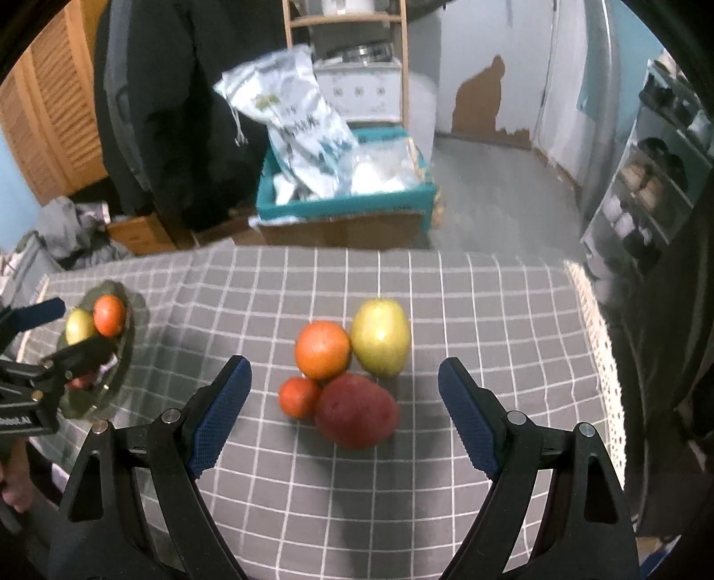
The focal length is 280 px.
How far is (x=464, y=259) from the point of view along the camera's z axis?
1.105 feet

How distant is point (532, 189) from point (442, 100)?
2.256 ft

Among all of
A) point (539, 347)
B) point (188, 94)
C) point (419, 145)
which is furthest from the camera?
point (419, 145)

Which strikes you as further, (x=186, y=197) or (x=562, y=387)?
(x=186, y=197)

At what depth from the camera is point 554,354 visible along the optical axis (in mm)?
261

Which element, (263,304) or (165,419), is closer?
(165,419)

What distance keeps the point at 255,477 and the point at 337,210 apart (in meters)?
0.45

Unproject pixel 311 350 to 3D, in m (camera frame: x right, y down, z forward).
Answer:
(-0.032, 0.057, 0.251)

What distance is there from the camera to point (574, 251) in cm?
83.0

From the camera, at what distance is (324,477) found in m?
0.23

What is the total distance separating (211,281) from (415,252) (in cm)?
28.0

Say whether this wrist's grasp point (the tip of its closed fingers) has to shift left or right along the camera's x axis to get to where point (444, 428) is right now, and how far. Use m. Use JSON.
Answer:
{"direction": "right", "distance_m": 0.102}

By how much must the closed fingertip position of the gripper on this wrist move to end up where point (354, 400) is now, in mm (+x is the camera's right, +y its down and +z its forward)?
(6, 55, 82)

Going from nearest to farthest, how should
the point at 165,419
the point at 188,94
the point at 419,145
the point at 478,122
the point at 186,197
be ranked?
1. the point at 165,419
2. the point at 188,94
3. the point at 186,197
4. the point at 419,145
5. the point at 478,122

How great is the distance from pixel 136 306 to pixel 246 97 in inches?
16.44

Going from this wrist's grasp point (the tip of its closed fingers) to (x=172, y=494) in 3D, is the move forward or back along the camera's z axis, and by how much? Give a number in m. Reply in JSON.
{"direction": "back", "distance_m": 0.089}

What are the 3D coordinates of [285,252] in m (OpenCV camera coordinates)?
(-0.081, -0.049, 0.364)

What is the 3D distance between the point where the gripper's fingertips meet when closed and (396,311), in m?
0.14

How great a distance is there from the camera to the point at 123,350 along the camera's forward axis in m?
0.27

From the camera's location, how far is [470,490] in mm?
199

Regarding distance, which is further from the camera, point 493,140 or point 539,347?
point 493,140

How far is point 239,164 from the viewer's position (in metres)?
0.58

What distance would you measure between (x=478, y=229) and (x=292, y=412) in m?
0.93

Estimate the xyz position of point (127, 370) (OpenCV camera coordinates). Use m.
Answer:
(-0.307, 0.115, 0.285)

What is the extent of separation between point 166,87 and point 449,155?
1.30m

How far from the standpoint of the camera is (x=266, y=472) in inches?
8.92

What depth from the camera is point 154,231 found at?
788 millimetres
